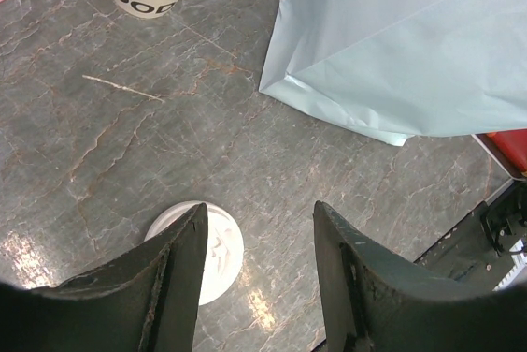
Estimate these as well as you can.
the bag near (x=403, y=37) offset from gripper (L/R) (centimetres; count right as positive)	9.1
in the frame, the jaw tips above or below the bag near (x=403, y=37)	below
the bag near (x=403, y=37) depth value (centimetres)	23.2
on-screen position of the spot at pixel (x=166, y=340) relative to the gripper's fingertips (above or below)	below
